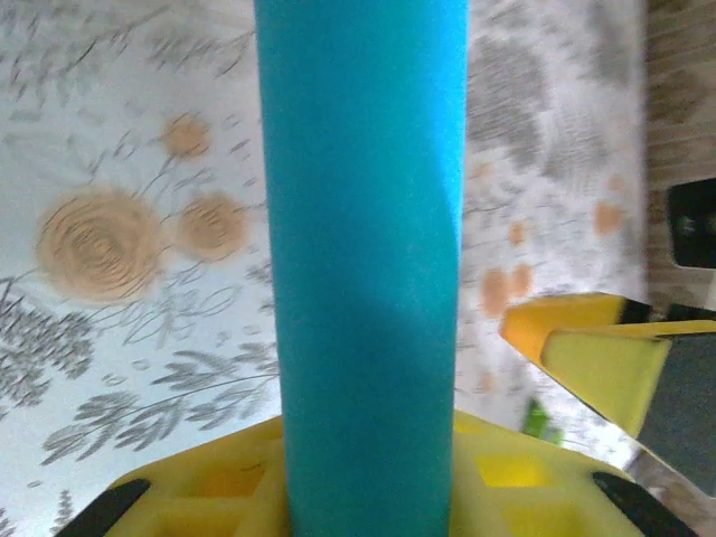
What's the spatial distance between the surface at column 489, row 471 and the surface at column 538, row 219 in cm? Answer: 33.7 centimetres.
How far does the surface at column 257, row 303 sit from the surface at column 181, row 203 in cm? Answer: 5.5 centimetres.
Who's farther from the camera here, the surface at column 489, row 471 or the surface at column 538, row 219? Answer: The surface at column 538, row 219.
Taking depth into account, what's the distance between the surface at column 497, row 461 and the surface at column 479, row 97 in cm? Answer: 29.3 centimetres.
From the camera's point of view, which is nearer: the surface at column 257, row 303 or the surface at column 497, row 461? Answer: The surface at column 497, row 461.
